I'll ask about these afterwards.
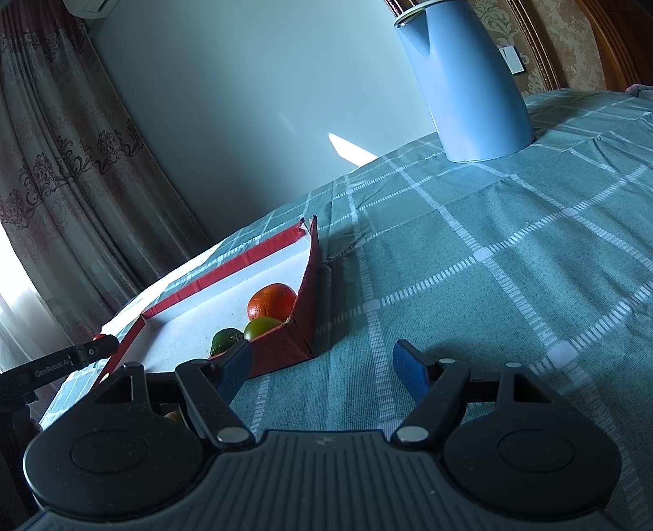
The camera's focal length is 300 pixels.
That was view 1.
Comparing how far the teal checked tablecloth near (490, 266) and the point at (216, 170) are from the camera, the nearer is the teal checked tablecloth near (490, 266).
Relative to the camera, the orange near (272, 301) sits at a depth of 23.7 cm.
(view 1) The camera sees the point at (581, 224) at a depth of 15.9 cm.
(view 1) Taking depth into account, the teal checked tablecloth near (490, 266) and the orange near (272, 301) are 16.3 cm apart.
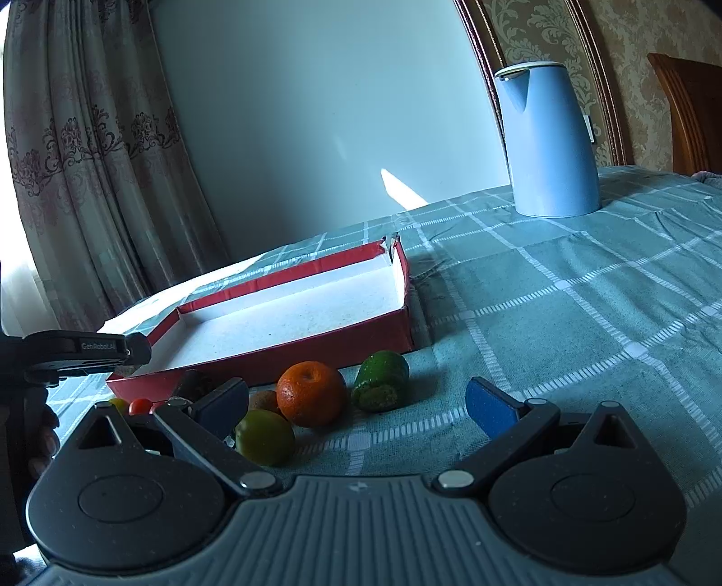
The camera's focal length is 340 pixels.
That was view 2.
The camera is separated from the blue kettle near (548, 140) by 36.4 cm.
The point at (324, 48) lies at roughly 93.1 cm from the camera.
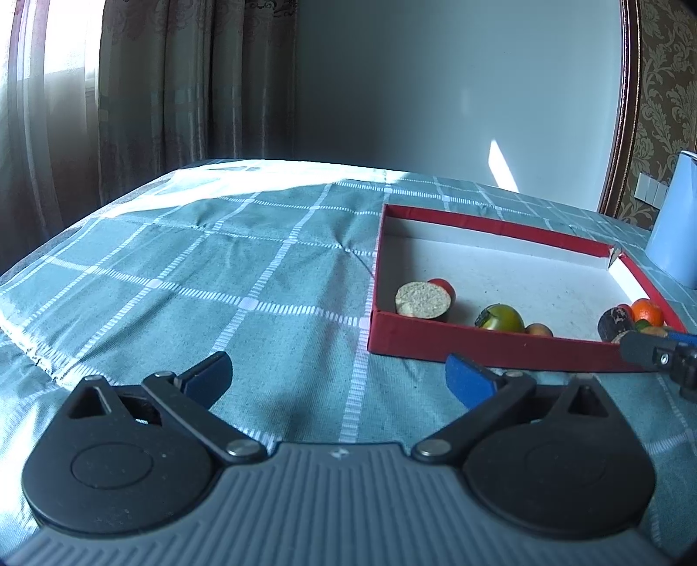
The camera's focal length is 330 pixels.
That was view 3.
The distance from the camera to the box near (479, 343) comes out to 17.5 cm.
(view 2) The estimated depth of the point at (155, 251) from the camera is 103.8 cm.
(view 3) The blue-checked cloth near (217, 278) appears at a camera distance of 25.4 cm.
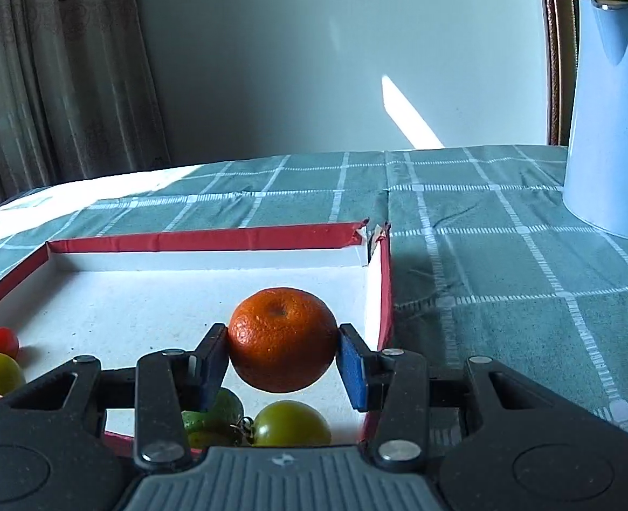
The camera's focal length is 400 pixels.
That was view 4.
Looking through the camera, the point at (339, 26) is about 91.5 cm away.
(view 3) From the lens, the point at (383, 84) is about 101.2 cm away.
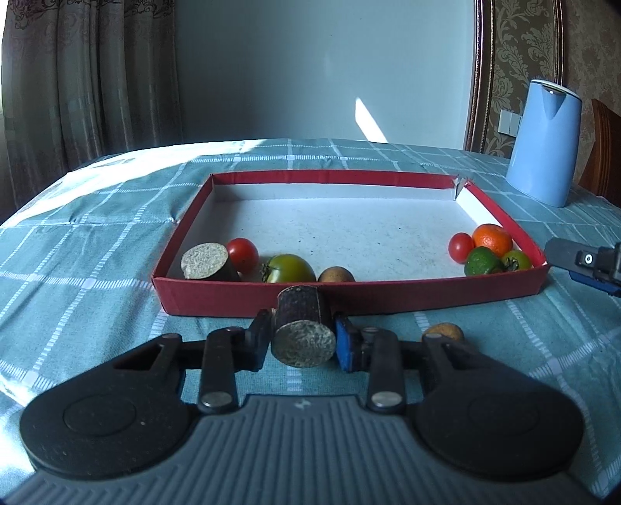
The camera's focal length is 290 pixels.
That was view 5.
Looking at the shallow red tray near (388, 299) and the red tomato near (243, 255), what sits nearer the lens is the shallow red tray.
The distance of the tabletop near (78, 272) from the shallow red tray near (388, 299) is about 26.2 cm.
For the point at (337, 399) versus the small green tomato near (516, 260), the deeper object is the small green tomato near (516, 260).
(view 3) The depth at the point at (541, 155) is 88.4 cm.
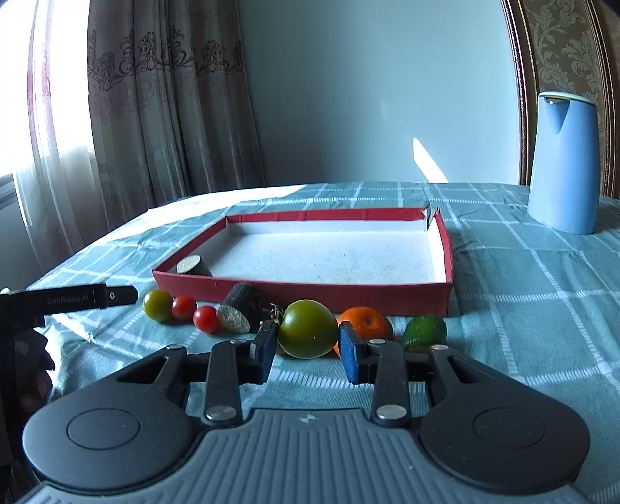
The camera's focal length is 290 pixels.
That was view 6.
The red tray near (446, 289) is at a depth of 21.2 cm.
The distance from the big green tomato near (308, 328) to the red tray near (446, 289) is 13.6 cm.
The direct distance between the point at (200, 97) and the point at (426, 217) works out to 118.9 cm.
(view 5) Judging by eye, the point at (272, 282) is 17.4 cm from the camera.
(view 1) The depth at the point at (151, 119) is 112.4 cm.
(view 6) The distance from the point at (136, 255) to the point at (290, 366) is 38.1 cm.
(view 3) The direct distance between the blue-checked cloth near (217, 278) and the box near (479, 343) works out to 20.1 cm.
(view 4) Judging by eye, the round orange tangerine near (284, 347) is 12.2 cm from the camera.
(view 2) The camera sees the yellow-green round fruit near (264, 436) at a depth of 17.0 cm.
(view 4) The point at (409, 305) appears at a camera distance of 25.7 cm.
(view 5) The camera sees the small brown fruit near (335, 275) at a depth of 18.3 cm.
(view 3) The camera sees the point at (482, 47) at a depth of 80.6 cm.
